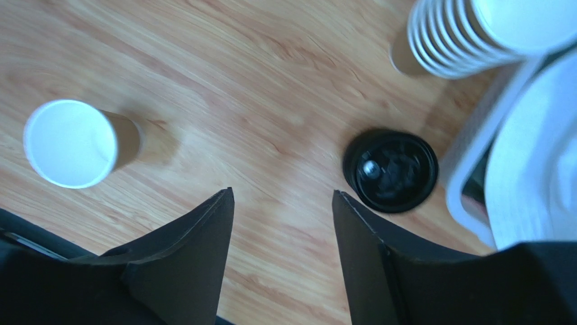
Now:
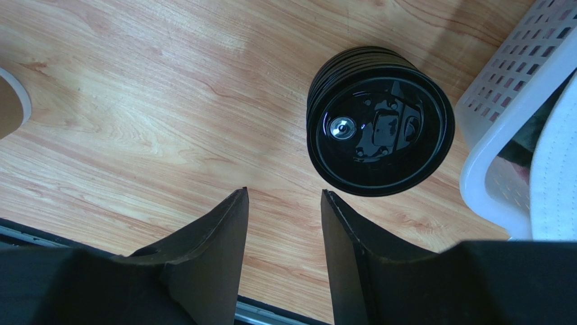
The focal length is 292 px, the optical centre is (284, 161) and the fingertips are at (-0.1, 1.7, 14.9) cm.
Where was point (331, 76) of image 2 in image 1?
[365, 139]
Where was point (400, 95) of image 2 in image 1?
[405, 151]
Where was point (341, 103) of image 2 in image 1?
[371, 153]
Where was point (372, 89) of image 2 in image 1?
[389, 147]
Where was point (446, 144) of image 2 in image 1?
[435, 182]
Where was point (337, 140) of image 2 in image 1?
[368, 177]
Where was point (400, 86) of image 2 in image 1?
[404, 146]
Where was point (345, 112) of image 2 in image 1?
[374, 159]
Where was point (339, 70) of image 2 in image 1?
[370, 136]
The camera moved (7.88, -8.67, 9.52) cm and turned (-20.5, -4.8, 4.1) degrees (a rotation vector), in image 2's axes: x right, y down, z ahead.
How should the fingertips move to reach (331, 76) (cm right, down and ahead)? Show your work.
In image 1: (365, 139)
Lens distortion: small
With the camera's turn undone = (365, 139) rotated by (20.5, 4.8, -4.1) degrees = (396, 16)
Parallax in x = 396 − 331 = 65 px
Pixels from centre = 396 − 284 = 112 px
Depth = (focal length × move right − pixels from centre × move ahead) / parallax = (292 × 7.88 − 112 × 9.52) / 65 = (2300.96 − 1066.24) / 65 = 1234.72 / 65 = 19.0 cm
Right of the camera = (x − centre x) × depth / focal length = (331 − 284) × 19.0 / 292 = 3.1 cm
Down from the camera = (y − centre y) × depth / focal length = (76 − 161) × 19.0 / 292 = -5.5 cm
From the fingertips = (right, down, depth) − fingertips = (3.1, -5.5, 19.0) − (-0.1, 1.7, 14.9) = (3.2, -7.2, 4.1) cm
Would closing now pinch that exact spot? no
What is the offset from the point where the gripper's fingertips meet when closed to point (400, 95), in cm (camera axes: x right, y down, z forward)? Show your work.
In image 1: (405, 151)
Lens distortion: small
With the camera's turn undone = (405, 151) rotated by (20.5, 4.8, -4.1) degrees = (442, 26)
Parallax in y = 26 − 95 = -69 px
Pixels from centre = 26 − 161 = -135 px
Depth = (focal length × move down − pixels from centre × move ahead) / parallax = (292 × (-8.67) − (-135) × 9.52) / (-69) = (-2531.64 − (-1285.2)) / (-69) = -1246.44 / (-69) = 18.1 cm
Right of the camera = (x − centre x) × depth / focal length = (400 − 284) × 18.1 / 292 = 7.2 cm
Down from the camera = (y − centre y) × depth / focal length = (95 − 161) × 18.1 / 292 = -4.1 cm
From the fingertips = (right, down, depth) − fingertips = (7.2, -4.1, 18.1) − (-0.1, 1.7, 14.9) = (7.3, -5.8, 3.2) cm
Would closing now pinch that exact spot? no
